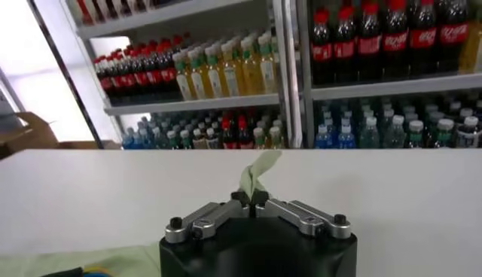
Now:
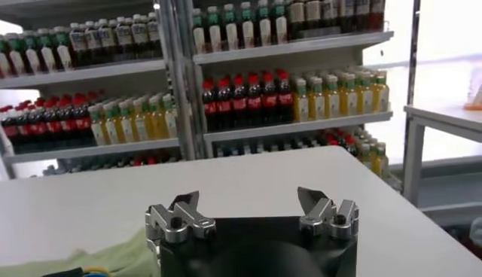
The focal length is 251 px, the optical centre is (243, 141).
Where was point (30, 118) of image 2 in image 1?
[120, 69]
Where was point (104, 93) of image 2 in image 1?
[189, 37]
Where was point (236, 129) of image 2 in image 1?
[359, 84]
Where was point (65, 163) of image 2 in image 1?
[156, 116]
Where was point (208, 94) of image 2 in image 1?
[322, 32]
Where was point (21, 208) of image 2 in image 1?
[88, 208]
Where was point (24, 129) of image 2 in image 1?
[116, 81]
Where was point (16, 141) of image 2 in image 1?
[111, 93]
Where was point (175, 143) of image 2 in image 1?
[271, 100]
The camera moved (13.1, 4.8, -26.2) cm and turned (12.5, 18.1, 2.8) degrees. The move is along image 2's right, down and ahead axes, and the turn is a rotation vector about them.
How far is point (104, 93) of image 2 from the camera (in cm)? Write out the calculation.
Match in image 1: (189, 37)
Lens distortion: small
Corrected for the turn = (189, 37) rotated by (-12.5, -18.1, -2.8) degrees = (99, 93)
Disparity in x = 99 - 104 = -5 px, too small to triangulate
Depth ≈ 140.3 cm
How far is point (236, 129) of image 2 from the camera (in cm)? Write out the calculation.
Match in image 1: (359, 84)
Lens distortion: small
Corrected for the turn = (359, 84) rotated by (-12.5, -18.1, -2.8) degrees = (269, 139)
Disparity in x = 269 - 236 = 33 px
Pixels from centre = 269 - 243 = 26 px
Depth = (focal length × move right - pixels from centre × move ahead) / disparity = (251 × 13.1 - 26 × (-26.2)) / 33 = (3288.1 - (-681.2)) / 33 = 3969.3 / 33 = 120.3 cm
